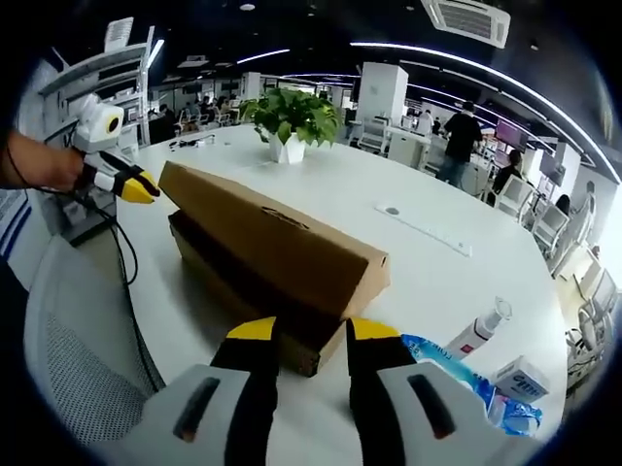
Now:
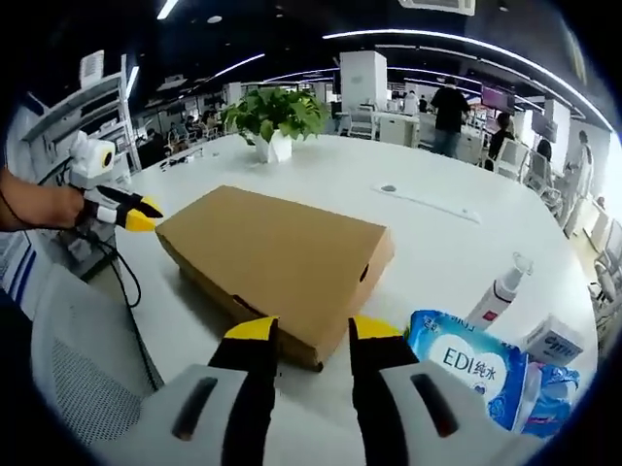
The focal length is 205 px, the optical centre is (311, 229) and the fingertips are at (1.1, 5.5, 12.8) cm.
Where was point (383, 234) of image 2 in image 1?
[382, 260]
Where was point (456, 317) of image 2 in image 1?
[437, 345]
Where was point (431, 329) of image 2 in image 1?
[413, 352]
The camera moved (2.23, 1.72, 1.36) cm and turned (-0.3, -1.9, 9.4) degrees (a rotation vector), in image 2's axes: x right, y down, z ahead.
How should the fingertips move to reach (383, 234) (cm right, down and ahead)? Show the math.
Match in image 1: (382, 260)
Lens distortion: too large to triangulate
Depth ≈ 20.2 cm
Right of the camera ≈ 7.4 cm
Down from the camera ≈ 0.5 cm
Offset = (right, down, depth) - fingertips = (7.4, 0.5, 20.2) - (1.1, 5.5, 12.8) = (6.3, -5.0, 7.4) cm
Between the fingers? no
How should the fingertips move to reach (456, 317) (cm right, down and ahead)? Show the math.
Match in image 1: (437, 345)
Lens distortion: too large to triangulate
Depth ≈ 15.9 cm
Right of the camera ≈ 15.0 cm
Down from the camera ≈ 9.2 cm
Offset = (right, down, depth) - fingertips = (15.0, 9.2, 15.9) - (1.1, 5.5, 12.8) = (13.9, 3.7, 3.1) cm
Between the fingers? no
